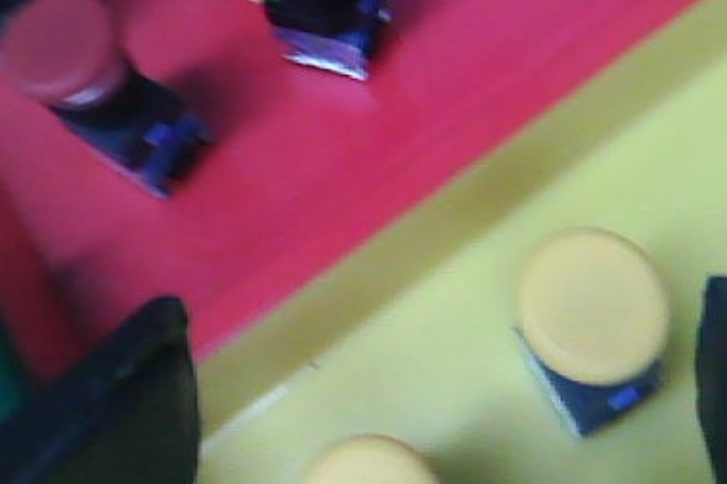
Q1. Before the grasp: does the yellow button located at (592, 305) fit within a 0.02 m grip aperture?
A1. nope

